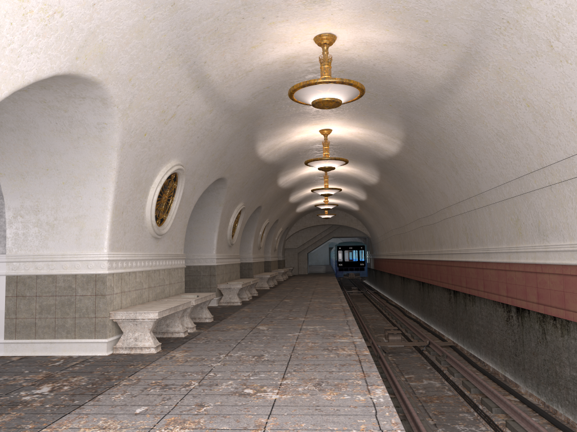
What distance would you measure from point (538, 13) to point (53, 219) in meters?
5.73

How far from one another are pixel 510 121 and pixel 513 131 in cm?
18

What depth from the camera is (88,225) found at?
613 centimetres

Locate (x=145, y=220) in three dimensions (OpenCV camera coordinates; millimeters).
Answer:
(-2080, 61, 7246)

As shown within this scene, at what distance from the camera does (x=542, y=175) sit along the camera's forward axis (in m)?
6.35

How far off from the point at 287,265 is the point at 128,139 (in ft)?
87.0

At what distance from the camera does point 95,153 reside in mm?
5845

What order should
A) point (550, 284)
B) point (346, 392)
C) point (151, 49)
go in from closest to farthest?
point (346, 392), point (151, 49), point (550, 284)

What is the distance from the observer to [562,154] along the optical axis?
225 inches

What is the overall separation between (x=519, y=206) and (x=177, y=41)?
5296mm

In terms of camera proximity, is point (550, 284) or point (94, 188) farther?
point (550, 284)

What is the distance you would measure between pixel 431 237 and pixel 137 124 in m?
9.79

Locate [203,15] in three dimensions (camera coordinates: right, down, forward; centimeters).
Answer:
(-89, -210, 521)

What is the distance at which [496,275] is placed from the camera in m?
8.64

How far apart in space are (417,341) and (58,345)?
8650mm

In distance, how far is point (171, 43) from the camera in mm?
5303

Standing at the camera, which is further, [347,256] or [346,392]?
[347,256]

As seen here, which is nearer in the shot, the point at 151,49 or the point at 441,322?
the point at 151,49

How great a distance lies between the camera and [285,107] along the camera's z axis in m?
9.25

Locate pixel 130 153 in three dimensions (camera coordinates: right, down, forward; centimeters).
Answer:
(-195, -77, 616)

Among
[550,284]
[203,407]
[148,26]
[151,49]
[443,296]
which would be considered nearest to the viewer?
[203,407]

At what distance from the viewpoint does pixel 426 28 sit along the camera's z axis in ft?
19.3

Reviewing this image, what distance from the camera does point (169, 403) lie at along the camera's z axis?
392 cm
